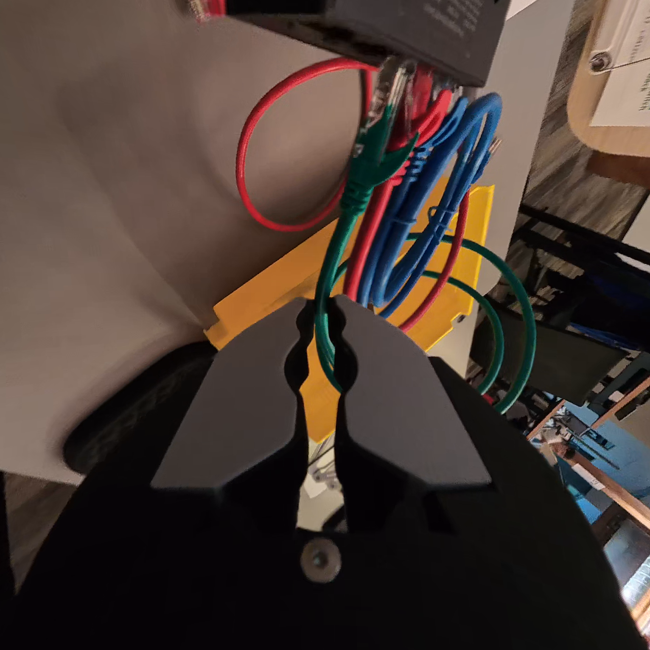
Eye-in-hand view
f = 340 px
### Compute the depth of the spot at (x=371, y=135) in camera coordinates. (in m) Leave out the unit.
0.090

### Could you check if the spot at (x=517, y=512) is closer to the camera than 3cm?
no

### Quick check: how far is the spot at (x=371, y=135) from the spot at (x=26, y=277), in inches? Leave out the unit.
10.0

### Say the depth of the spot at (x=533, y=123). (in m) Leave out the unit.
0.486

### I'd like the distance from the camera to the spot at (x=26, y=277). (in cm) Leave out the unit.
23.0

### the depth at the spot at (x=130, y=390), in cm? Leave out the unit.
32.9

